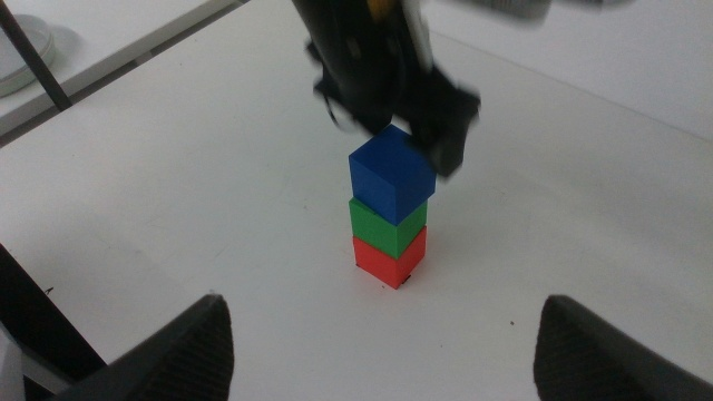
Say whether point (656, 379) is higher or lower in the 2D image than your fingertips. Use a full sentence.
In the 2D image, point (656, 379) appears lower than the fingertips.
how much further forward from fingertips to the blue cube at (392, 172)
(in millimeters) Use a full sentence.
For the fingertips to be even with the blue cube at (392, 172), the arm must advance 260 millimetres.
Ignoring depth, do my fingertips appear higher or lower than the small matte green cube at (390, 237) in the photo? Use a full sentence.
In the photo, the fingertips appear lower than the small matte green cube at (390, 237).
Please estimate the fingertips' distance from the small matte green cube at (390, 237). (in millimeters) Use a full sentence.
The distance separating the small matte green cube at (390, 237) from the fingertips is 312 millimetres.
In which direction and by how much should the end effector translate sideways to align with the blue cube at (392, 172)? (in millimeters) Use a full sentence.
Compared with the fingertips, the blue cube at (392, 172) sits off to the side by 19 millimetres to the right.
